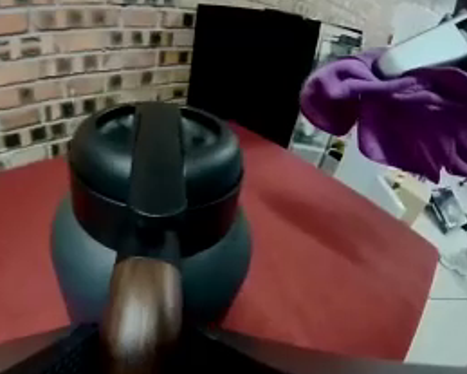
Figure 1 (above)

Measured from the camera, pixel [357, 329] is 32.9 centimeters away.
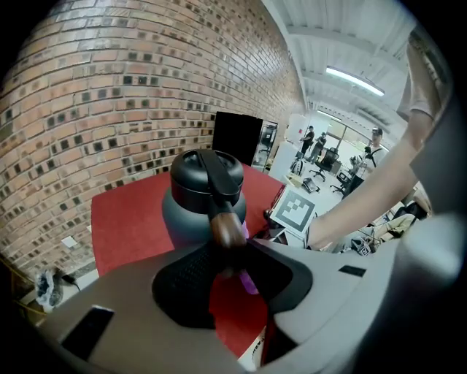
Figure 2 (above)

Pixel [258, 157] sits 81.8 centimeters from the camera.
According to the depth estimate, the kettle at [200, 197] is 8.9 centimeters from the camera.
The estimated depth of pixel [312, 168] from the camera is 386.4 centimeters.
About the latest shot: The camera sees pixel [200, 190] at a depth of 8.8 centimeters.
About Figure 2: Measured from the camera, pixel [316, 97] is 298.1 centimeters away.
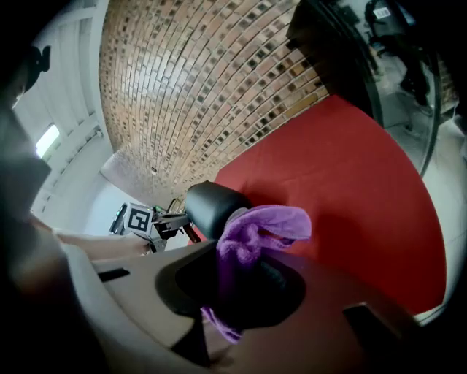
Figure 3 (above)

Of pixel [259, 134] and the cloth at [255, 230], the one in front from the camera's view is the cloth at [255, 230].
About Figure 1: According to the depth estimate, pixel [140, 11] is 64.5 centimeters from the camera.
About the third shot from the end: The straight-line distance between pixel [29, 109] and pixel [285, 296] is 69.1 centimeters.
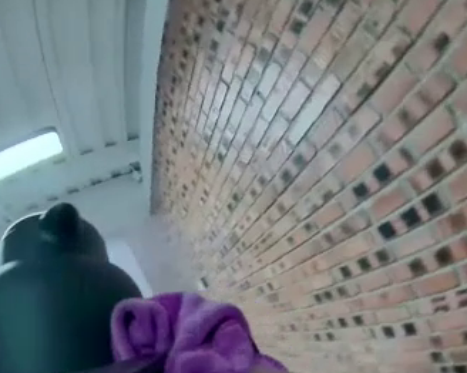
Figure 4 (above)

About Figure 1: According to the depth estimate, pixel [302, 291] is 35.5 centimeters from the camera.
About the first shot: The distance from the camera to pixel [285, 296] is 34.1 centimeters.
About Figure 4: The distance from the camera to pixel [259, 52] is 68.2 centimeters.
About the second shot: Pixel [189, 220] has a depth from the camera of 9.4 centimeters.
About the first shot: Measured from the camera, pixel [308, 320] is 32.2 centimeters away.
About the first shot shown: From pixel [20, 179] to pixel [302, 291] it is 46.7 centimeters.
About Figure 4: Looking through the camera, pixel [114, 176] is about 223.4 centimeters away.
